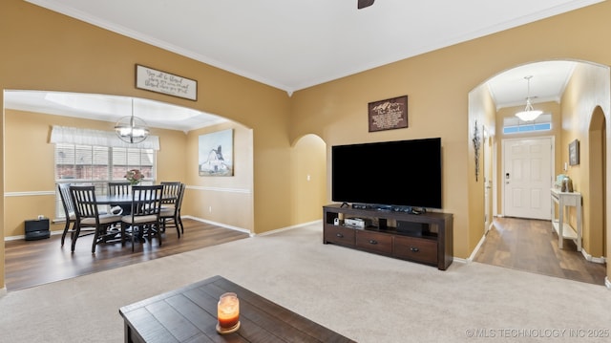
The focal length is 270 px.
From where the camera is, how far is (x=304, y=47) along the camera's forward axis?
377cm

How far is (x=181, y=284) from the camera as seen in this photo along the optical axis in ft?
9.45

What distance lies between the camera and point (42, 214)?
5.18m

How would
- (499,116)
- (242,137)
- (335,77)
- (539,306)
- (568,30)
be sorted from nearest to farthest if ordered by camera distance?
(539,306), (568,30), (335,77), (242,137), (499,116)

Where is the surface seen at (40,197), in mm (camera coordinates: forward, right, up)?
(5180, -5176, -504)

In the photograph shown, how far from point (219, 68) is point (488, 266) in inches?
191

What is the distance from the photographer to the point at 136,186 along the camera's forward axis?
163 inches

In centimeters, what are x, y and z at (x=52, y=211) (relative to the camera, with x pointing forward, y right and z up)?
(529, -504, -80)

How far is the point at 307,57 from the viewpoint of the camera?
4109 mm

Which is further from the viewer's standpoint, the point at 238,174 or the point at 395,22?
the point at 238,174

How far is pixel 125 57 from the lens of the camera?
3.32 meters

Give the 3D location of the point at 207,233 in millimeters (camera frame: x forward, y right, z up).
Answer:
(5293, -1954, -1239)

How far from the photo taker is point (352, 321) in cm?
214

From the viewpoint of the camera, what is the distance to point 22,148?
5.02 meters

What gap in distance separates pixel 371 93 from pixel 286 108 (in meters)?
1.94

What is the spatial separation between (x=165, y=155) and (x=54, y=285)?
15.2ft

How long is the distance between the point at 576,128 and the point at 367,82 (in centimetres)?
354

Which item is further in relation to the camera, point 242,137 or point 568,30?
point 242,137

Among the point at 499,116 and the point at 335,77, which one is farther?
the point at 499,116

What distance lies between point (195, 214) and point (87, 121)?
3.14m

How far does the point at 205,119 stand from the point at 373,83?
4052 mm

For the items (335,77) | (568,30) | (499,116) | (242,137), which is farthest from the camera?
(499,116)

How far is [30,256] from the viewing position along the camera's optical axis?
3.80 m
